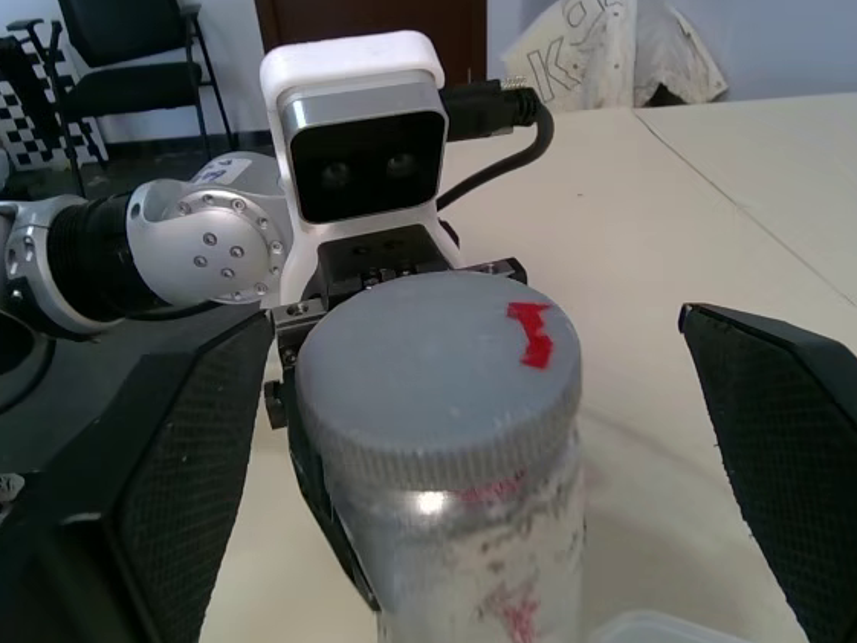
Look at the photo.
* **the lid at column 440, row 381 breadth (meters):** 0.04
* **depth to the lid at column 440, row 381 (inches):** 3
